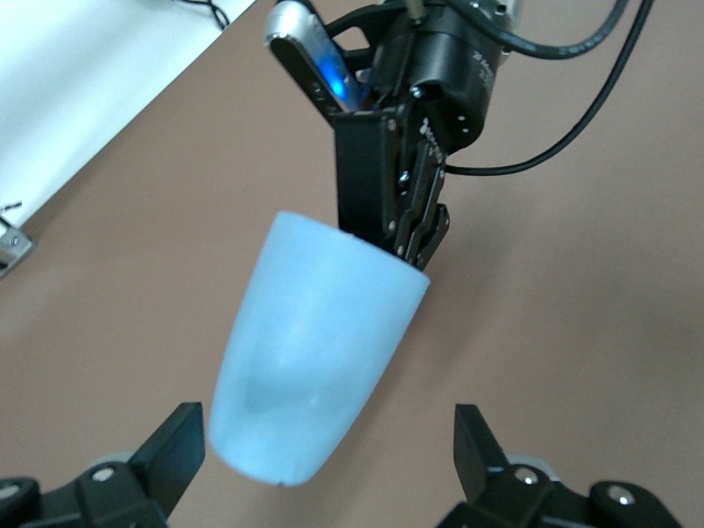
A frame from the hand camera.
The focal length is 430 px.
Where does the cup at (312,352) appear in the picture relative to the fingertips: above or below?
In the picture, the cup at (312,352) is above the fingertips.
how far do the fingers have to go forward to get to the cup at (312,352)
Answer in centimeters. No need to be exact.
4 centimeters.
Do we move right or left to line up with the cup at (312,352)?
Left for the cup at (312,352).
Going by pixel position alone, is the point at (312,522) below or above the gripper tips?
In the image, the point at (312,522) is below the gripper tips.
